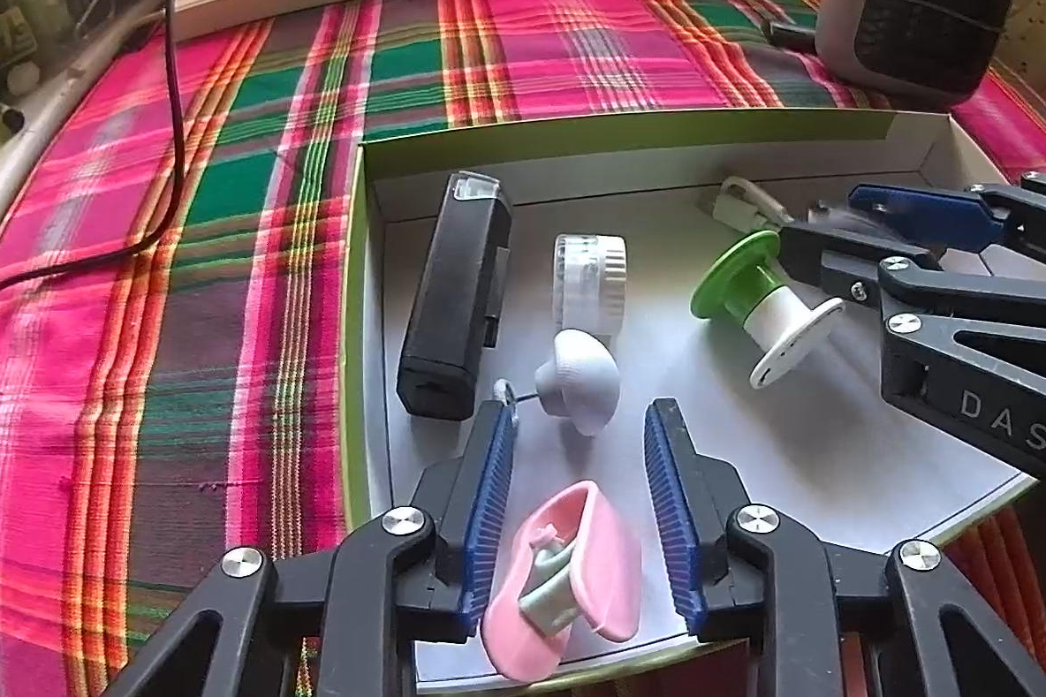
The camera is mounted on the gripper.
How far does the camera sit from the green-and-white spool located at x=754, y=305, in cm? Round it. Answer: About 14cm.
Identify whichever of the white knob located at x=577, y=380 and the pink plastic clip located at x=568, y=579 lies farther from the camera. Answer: The white knob is the farther one.
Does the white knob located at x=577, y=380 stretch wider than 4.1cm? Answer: nope
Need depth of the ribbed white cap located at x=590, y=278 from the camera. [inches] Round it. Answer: It's about 5in away.
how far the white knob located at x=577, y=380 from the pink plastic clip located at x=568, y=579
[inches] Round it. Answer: Roughly 2in in a straight line.
